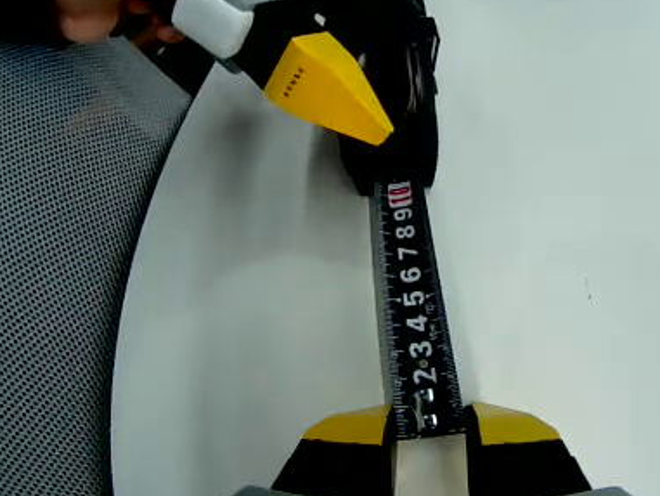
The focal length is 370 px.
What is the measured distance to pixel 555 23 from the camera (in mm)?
221

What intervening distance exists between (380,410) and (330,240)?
0.294 ft

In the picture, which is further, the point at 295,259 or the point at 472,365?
the point at 295,259

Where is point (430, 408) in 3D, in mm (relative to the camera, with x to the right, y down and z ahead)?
(29, 51, 105)

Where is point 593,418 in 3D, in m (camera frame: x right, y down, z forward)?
(0.093, 0.066, 0.100)

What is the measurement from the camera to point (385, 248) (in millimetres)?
140

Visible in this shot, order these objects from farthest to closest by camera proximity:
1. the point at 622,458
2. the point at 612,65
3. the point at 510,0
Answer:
the point at 510,0 > the point at 612,65 > the point at 622,458

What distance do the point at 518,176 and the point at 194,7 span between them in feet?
0.540

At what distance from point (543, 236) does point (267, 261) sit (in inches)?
5.07

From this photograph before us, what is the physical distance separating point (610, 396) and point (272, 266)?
158 mm

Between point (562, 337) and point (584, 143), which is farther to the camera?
point (584, 143)

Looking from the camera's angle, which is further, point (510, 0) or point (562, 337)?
point (510, 0)

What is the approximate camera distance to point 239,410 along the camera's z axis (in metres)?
0.145

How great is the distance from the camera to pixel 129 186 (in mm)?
247

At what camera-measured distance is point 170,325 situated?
177mm

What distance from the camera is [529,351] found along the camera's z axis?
4.78 inches

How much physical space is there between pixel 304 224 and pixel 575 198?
134 mm

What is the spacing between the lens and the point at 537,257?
13.8 cm

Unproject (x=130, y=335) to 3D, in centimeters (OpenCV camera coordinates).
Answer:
(-11.5, 4.8, 18.3)

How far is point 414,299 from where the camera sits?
0.417 ft

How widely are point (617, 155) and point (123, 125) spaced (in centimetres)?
33.3

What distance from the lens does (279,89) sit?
0.127m

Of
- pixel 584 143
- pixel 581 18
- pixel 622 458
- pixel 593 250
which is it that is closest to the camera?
pixel 622 458
